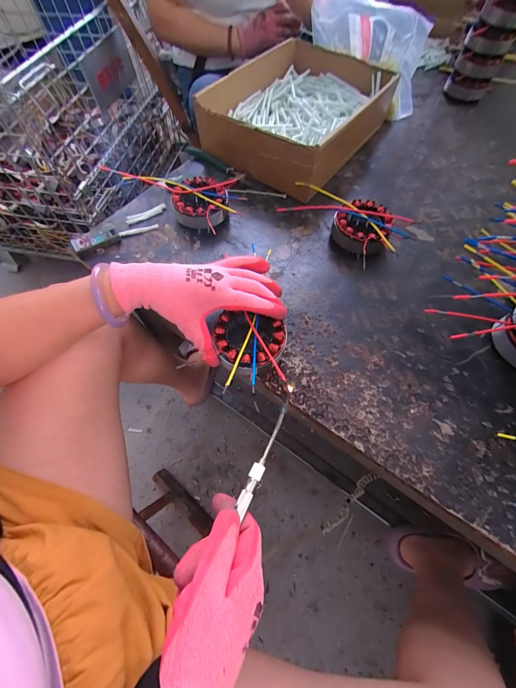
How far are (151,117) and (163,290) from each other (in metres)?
1.23

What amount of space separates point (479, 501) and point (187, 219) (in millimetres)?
505

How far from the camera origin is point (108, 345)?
0.36m

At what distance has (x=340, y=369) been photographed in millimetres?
348

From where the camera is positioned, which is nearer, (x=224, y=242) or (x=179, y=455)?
(x=224, y=242)

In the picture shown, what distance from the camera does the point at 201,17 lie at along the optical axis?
0.73m

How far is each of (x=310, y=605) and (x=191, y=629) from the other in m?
0.68

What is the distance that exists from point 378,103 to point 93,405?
26.53 inches

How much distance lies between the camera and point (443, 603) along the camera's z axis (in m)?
0.39

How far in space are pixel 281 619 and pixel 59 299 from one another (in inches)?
32.50

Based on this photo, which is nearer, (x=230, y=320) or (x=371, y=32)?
(x=230, y=320)

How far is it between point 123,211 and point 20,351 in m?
0.30

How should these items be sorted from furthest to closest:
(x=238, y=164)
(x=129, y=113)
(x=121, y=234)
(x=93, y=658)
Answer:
1. (x=129, y=113)
2. (x=238, y=164)
3. (x=121, y=234)
4. (x=93, y=658)

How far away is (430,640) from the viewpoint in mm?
326

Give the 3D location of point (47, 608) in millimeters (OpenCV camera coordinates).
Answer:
(-187, 235, 248)

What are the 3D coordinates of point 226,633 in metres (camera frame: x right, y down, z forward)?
(-0.020, 0.185, 0.179)

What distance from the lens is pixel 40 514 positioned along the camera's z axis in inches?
12.18

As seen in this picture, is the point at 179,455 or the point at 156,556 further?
the point at 179,455

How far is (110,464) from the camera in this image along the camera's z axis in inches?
14.96

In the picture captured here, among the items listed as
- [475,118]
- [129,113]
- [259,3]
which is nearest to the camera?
[475,118]

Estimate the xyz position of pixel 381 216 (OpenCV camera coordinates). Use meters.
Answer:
(0.183, -0.189, 0.415)

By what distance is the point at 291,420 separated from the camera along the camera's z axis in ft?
2.82

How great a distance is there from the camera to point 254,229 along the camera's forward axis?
45.2 centimetres
